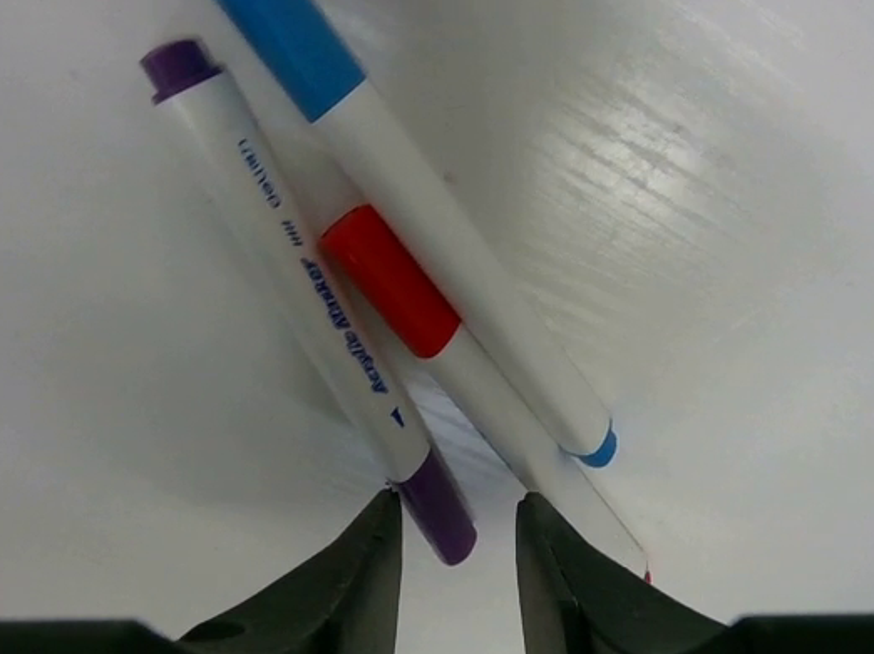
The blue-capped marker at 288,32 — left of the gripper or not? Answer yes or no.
Yes.
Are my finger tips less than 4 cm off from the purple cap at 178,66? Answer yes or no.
No.
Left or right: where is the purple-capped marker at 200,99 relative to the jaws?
Left.
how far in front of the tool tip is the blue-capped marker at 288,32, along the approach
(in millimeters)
31 mm.
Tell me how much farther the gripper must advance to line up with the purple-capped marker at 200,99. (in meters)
0.031 m.
